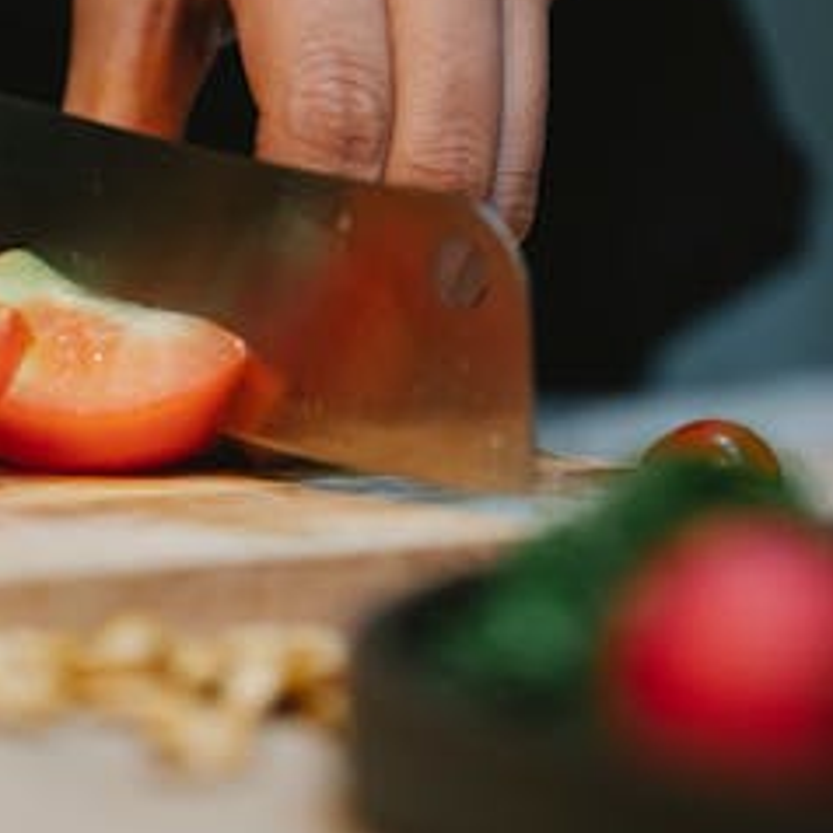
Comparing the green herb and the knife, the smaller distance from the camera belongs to the green herb.
